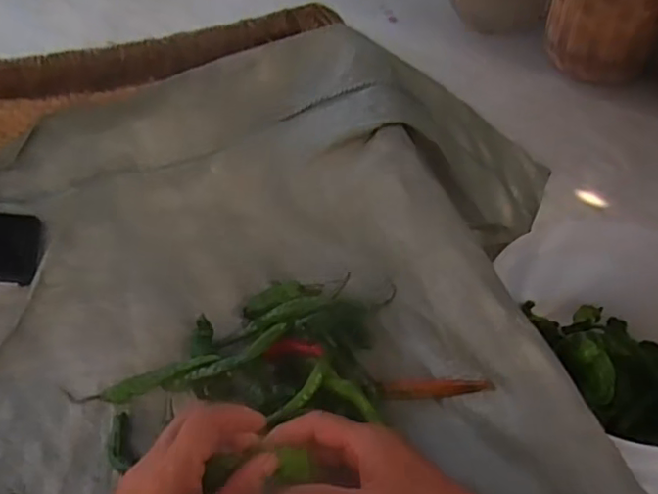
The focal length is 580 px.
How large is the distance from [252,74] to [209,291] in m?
0.241

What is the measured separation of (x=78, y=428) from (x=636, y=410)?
547 mm

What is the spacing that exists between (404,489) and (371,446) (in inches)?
1.19

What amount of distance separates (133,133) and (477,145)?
38.2cm

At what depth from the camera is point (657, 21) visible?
1503 millimetres

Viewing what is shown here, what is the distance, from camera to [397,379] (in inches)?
19.05

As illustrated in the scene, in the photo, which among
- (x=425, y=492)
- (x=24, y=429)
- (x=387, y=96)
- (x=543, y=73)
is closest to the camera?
(x=425, y=492)

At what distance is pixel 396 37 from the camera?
1.978 meters

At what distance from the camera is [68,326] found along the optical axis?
519 millimetres

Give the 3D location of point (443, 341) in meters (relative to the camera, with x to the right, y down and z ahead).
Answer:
(0.092, 0.077, 0.471)

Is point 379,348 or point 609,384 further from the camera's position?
point 609,384

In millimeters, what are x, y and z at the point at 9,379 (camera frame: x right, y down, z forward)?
(-264, 109, 480)

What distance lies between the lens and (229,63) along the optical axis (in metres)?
0.625

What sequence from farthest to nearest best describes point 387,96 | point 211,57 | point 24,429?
point 211,57, point 387,96, point 24,429

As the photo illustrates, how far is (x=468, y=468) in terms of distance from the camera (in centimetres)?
42.6

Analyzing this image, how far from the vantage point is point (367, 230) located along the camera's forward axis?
0.526 metres

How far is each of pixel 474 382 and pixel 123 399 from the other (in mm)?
282

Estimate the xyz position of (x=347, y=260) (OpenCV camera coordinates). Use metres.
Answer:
(0.017, 0.012, 0.538)

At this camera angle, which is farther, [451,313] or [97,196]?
[97,196]

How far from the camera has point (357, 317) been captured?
508 millimetres

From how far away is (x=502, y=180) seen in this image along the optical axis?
26.53 inches

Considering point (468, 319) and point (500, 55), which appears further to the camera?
point (500, 55)

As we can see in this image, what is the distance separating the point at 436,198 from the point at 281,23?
0.273 m
